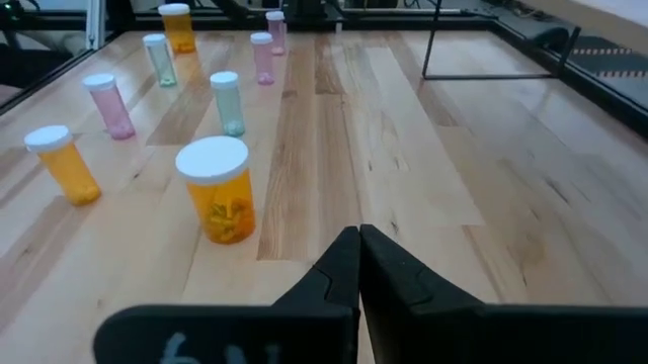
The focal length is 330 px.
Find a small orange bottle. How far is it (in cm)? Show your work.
Location: (48, 141)
Opposite edges: (42, 127), (82, 204)
Size in the image = sqrt((82 - 42)^2 + (204 - 127)^2) = 87 px
True size: about 6.5 cm
Distance from the camera = focal length * true size / size in the image = 330 * 6.5 / 87 = 24.7 cm
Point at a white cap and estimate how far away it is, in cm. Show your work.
Location: (210, 160)
Opposite edges: (177, 169), (248, 151)
Size in the image = sqrt((248 - 177)^2 + (169 - 151)^2) = 73 px
True size: about 4.4 cm
Distance from the camera = focal length * true size / size in the image = 330 * 4.4 / 73 = 19.9 cm
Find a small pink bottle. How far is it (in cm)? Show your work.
Location: (99, 82)
Opposite edges: (99, 111), (121, 100)
Size in the image = sqrt((121 - 99)^2 + (111 - 100)^2) = 25 px
True size: about 2.4 cm
Distance from the camera = focal length * true size / size in the image = 330 * 2.4 / 25 = 31.7 cm
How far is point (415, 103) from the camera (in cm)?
41.5
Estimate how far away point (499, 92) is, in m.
0.446
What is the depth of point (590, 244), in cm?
24.3
